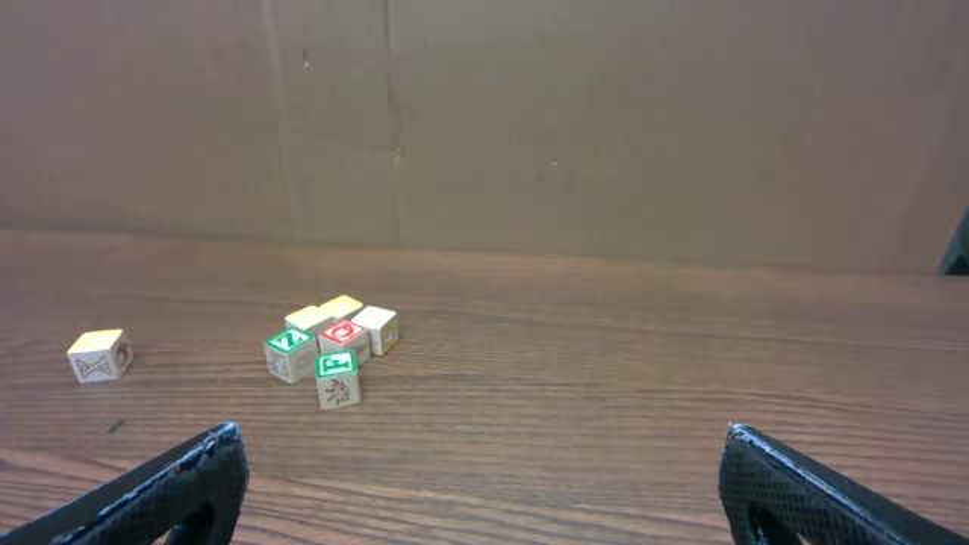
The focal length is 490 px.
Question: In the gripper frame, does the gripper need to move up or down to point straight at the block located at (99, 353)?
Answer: down

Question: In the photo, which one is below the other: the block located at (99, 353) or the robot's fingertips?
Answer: the robot's fingertips

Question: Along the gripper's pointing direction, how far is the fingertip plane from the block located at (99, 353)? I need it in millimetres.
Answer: 252

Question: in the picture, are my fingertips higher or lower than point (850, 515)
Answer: higher

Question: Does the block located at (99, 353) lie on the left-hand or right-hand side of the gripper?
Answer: left

